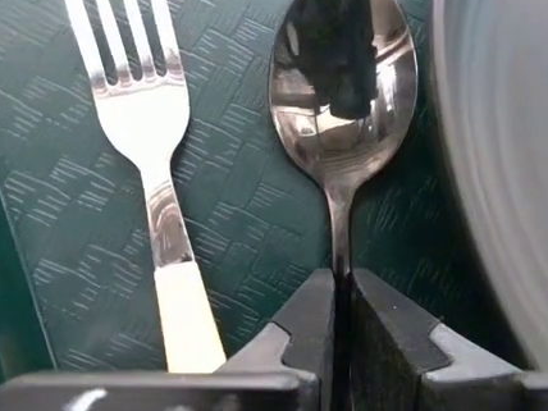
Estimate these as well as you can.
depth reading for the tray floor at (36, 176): 115 mm.
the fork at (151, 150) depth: 118 mm.
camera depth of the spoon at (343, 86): 112 mm.
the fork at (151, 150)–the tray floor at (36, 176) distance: 30 mm.
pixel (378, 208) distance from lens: 120 mm.
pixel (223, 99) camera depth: 125 mm.
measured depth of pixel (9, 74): 118 mm.
